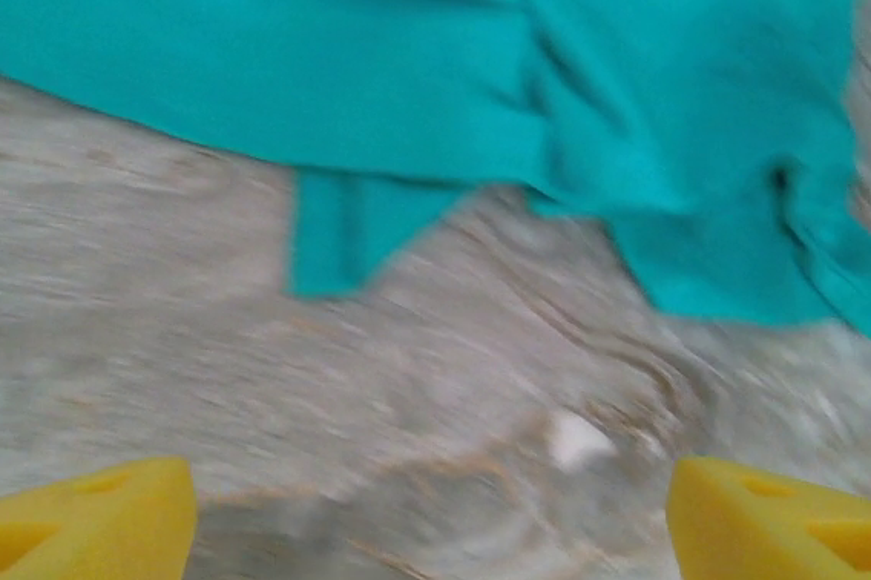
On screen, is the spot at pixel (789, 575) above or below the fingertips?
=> The spot at pixel (789, 575) appears below the fingertips in the photo.
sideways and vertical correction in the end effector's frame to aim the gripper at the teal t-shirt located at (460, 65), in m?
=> The in-plane displacement from the gripper axis to the teal t-shirt located at (460, 65) amounts to 0.011 m right and 0.044 m up.
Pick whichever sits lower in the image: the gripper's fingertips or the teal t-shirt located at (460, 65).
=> The gripper's fingertips are lower in the image.
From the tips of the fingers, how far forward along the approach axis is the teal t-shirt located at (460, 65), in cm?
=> That'd be 15.3 cm.
